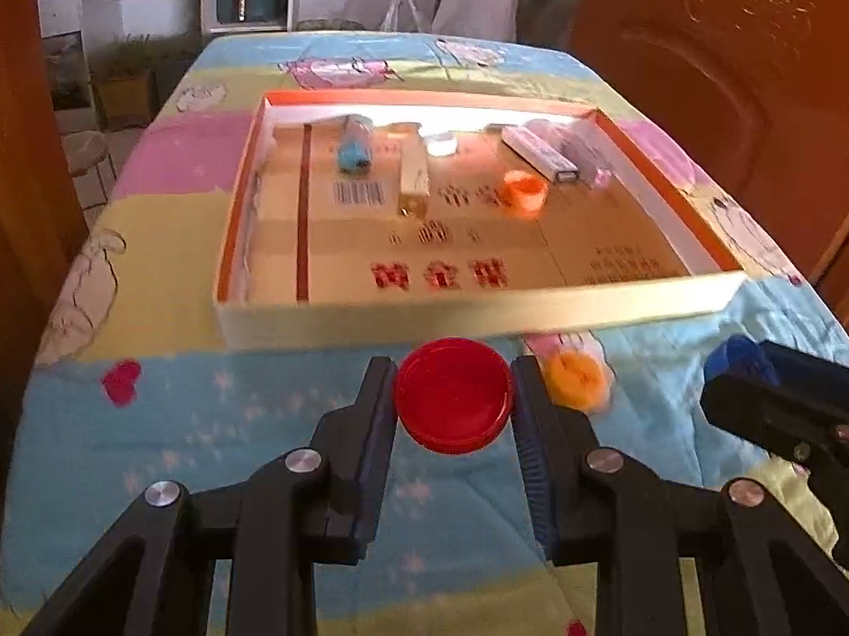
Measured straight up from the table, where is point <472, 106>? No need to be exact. around 2 cm
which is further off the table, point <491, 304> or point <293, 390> point <491, 304>
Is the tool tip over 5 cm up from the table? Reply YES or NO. YES
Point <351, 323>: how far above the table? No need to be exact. around 2 cm
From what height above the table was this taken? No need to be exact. around 18 cm
